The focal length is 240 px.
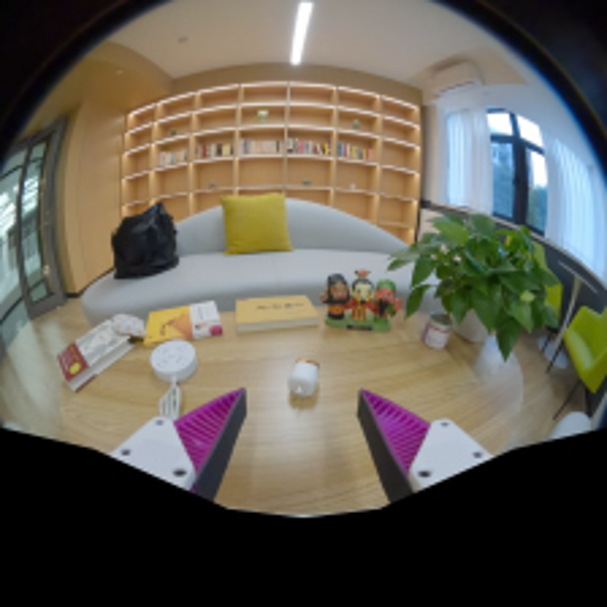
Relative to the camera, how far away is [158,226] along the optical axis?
949 mm

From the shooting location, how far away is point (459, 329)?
0.548 meters

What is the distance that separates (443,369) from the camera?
43.5 centimetres

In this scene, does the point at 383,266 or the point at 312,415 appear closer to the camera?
the point at 312,415

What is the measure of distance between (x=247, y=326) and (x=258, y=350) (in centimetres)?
8.1

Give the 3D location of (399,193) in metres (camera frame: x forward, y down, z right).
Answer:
(2.789, -1.476, 1.299)

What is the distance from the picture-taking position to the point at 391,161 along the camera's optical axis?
2575mm

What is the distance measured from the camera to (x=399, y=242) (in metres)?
1.515

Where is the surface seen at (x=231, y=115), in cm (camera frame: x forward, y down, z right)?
(206.1, -225.4, -86.8)

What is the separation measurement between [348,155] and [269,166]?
0.962 m

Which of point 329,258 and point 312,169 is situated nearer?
point 329,258

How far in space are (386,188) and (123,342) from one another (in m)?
3.180

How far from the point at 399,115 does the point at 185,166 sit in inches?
111.74

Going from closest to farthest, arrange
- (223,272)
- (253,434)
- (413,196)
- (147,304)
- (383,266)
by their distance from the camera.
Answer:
1. (253,434)
2. (147,304)
3. (223,272)
4. (383,266)
5. (413,196)

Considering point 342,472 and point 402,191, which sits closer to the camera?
point 342,472

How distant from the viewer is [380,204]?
2.848 metres

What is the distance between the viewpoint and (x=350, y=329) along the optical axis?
574mm

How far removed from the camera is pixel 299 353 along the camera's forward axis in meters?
0.484

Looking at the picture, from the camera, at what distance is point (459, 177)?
86.46 inches

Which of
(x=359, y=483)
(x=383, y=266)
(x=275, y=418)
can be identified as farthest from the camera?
(x=383, y=266)

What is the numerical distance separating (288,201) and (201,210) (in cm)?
165.3

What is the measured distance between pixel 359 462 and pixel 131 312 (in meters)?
0.929

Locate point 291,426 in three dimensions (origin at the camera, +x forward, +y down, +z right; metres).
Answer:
(0.324, 0.188, -0.019)
